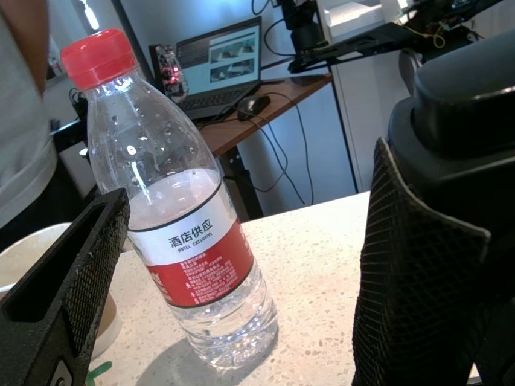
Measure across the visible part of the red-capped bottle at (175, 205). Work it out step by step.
Real size: about 21.2 cm
Endpoints: (81, 40), (262, 356)
Size in pixels = sqrt((262 - 81)^2 + (356 - 40)^2) = 364 px
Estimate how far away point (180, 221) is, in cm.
20.3
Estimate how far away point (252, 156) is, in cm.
165.5
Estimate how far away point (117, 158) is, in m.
0.192
